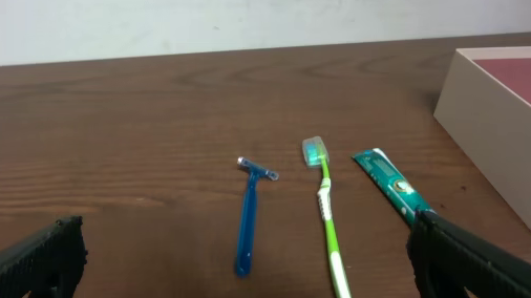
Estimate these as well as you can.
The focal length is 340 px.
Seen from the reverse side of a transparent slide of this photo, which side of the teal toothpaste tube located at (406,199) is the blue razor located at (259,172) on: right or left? right
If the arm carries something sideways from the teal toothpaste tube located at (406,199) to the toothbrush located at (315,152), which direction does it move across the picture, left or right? left
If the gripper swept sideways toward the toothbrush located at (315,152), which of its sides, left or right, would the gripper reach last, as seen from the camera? right
